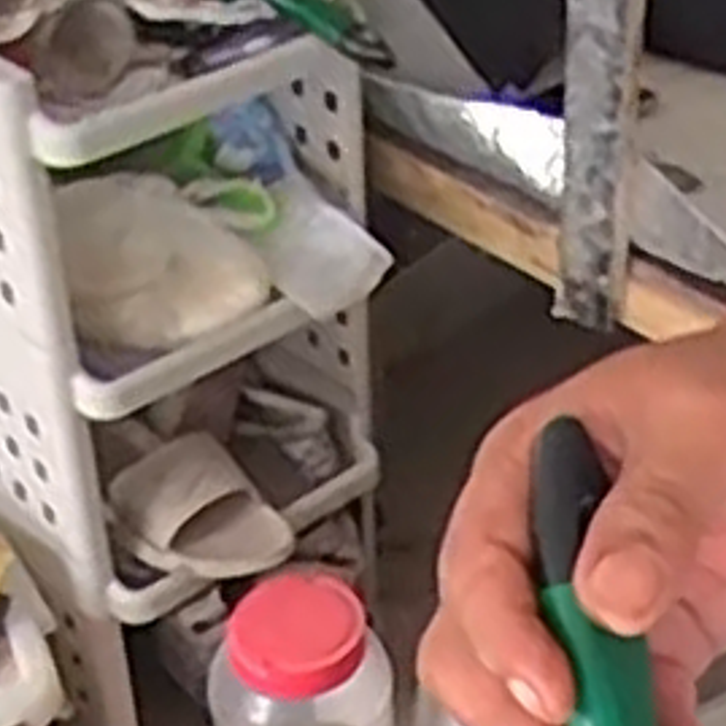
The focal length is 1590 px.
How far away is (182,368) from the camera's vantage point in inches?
48.46

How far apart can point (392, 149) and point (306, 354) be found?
0.218 metres

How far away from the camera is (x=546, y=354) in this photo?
2179 mm

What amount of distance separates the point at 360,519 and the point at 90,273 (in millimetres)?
376

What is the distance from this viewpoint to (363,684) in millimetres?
1256

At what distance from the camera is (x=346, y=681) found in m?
1.245

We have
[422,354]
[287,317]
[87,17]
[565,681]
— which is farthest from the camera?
[422,354]

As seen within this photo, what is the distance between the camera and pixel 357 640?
48.24 inches

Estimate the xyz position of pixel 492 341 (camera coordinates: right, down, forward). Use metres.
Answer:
(0.173, -0.028, 2.130)

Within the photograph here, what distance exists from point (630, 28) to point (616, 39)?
12mm

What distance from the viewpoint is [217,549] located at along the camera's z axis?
1.317 metres

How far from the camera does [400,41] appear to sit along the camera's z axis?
4.379ft

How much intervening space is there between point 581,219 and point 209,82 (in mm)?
309

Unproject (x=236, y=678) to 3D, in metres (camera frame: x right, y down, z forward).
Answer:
(-0.101, 0.252, 1.265)

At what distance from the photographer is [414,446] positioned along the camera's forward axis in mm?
2053

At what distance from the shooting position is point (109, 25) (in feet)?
3.802

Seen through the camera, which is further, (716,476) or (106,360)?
(106,360)

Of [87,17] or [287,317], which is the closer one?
[87,17]

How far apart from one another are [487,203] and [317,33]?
260mm

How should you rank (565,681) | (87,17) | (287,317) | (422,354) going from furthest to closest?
(422,354) → (287,317) → (87,17) → (565,681)

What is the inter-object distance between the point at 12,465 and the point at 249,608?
0.227 metres

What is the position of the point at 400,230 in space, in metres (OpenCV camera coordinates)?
(0.033, -0.116, 1.406)
